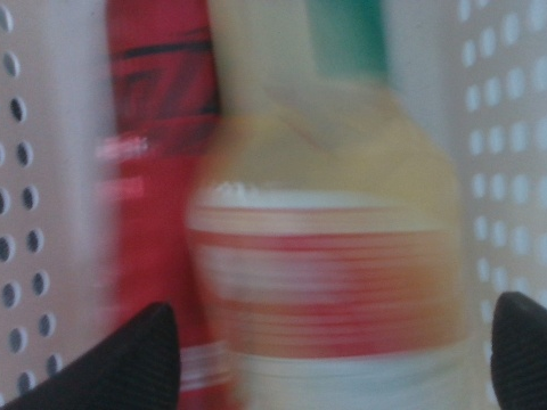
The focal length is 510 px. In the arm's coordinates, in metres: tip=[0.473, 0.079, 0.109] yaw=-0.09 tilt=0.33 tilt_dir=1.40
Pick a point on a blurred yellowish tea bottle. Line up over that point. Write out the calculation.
Blurred yellowish tea bottle: at (328, 262)
Where the gripper would land: (329, 286)
Offset right in the picture ~ 0.000 m
Offset up in the picture ~ 0.007 m
Picture right, in the arm's axes = (cos(yaw), sin(yaw)) = (cos(-0.09), sin(-0.09)) = (0.996, -0.090)
Picture up, in the arm's axes = (-sin(yaw), cos(yaw)) = (0.090, 0.996)
Move = offset right * picture right + offset up * picture up = 0.000 * (0.996, -0.090) + 0.007 * (0.090, 0.996) = (0.001, 0.007) m
New position = tip + move = (0.473, 0.079) + (0.001, 0.007) = (0.474, 0.086) m
Length of the move = sqrt(0.001**2 + 0.007**2) = 0.007 m
Lined up before moving (within 0.02 m)? 0.007 < 0.02, so yes
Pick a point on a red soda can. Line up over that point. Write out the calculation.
Red soda can: at (153, 160)
Where the gripper would land: (329, 286)
Offset right in the picture ~ -0.052 m
Offset up in the picture ~ 0.042 m
Picture right, in the arm's axes = (cos(yaw), sin(yaw)) = (cos(-0.09), sin(-0.09)) = (0.996, -0.090)
Picture up, in the arm's axes = (-sin(yaw), cos(yaw)) = (0.090, 0.996)
Move = offset right * picture right + offset up * picture up = -0.052 * (0.996, -0.090) + 0.042 * (0.090, 0.996) = (-0.048, 0.047) m
New position = tip + move = (0.473, 0.079) + (-0.048, 0.047) = (0.425, 0.126) m
Length of the move = sqrt((-0.048)**2 + 0.047**2) = 0.067 m
Lined up before moving (within 0.02 m)? 0.067 >= 0.02, so no
